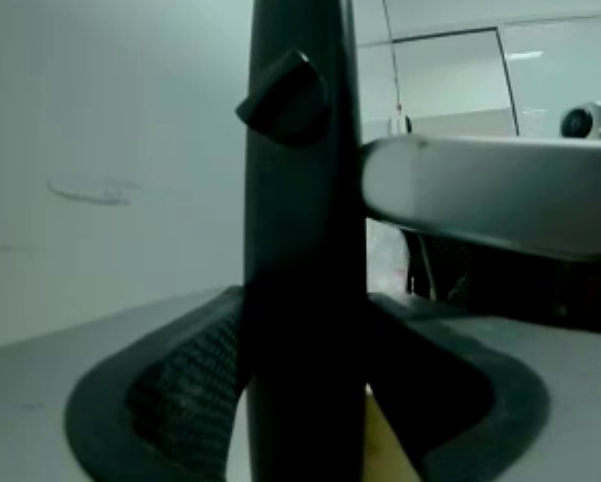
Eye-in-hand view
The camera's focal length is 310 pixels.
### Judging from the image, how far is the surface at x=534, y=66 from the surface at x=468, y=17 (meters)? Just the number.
0.684

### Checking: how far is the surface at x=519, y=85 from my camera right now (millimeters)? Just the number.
1927

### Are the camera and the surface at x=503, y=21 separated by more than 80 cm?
Yes

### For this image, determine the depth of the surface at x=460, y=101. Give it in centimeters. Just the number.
218.6

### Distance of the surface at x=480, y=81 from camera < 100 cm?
No

